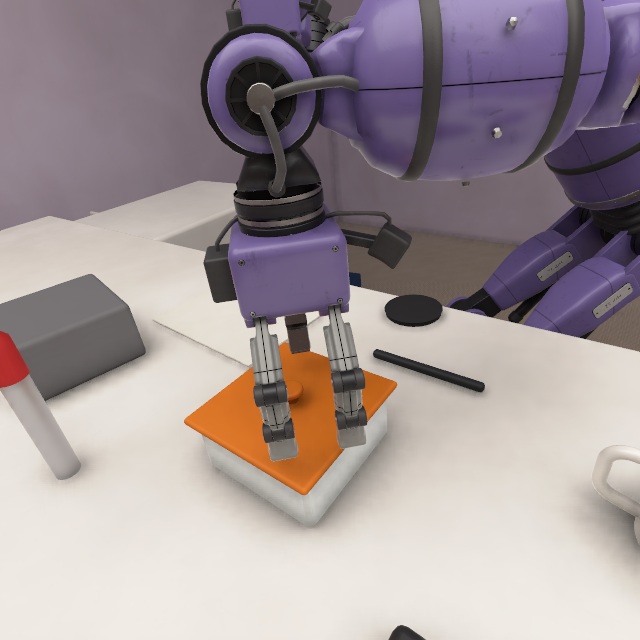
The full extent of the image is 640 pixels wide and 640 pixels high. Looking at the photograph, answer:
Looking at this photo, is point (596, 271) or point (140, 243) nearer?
point (596, 271)

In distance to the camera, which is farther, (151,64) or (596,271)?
(151,64)

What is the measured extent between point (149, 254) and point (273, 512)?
0.808 metres

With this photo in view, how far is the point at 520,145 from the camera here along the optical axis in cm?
25.0

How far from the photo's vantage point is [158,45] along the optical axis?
1932mm

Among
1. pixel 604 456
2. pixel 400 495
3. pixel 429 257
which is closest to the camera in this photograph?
pixel 604 456

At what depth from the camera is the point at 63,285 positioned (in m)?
0.681

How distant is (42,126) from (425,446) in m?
1.915

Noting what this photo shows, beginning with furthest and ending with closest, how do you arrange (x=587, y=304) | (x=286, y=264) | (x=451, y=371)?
(x=587, y=304) → (x=451, y=371) → (x=286, y=264)

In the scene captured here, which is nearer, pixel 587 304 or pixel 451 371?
pixel 451 371

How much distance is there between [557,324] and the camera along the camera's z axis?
915mm

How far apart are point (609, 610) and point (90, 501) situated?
454mm

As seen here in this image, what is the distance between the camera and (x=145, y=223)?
1406 millimetres

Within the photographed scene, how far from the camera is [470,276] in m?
2.353

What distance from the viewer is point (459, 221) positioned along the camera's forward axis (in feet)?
9.183

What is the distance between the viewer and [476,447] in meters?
0.433

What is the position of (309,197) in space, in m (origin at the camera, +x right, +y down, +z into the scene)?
(-0.007, -0.081, 0.282)

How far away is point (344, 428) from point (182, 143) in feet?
7.206

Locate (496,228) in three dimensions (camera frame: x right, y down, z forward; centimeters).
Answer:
(111.5, -57.8, 267.5)

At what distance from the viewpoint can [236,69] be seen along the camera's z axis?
227 millimetres

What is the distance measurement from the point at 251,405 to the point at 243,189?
0.226 m

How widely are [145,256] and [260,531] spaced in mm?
812

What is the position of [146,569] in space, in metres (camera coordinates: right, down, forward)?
(-0.147, 0.212, 0.360)
